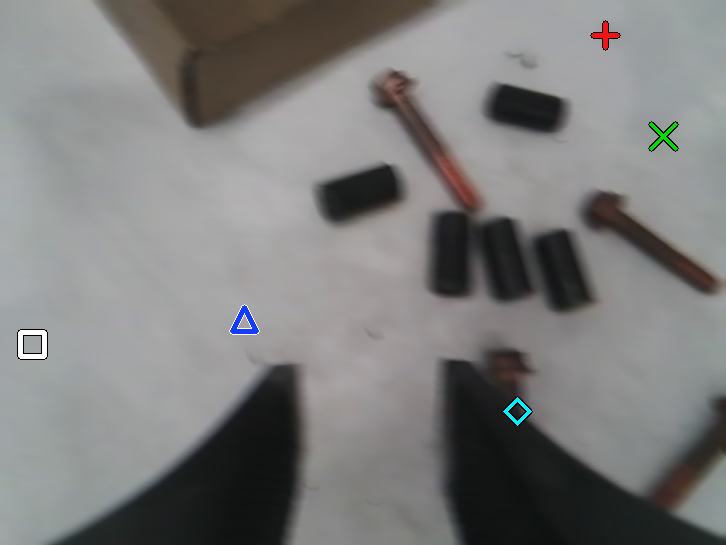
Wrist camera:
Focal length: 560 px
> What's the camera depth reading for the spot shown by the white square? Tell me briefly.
Its depth is about 199 millimetres.
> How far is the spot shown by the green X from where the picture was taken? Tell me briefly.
Looks like 300 millimetres.
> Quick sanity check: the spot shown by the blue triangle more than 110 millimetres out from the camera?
yes
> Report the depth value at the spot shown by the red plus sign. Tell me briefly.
It's about 314 millimetres away.
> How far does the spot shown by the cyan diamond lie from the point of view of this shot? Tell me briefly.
About 94 millimetres from the camera.
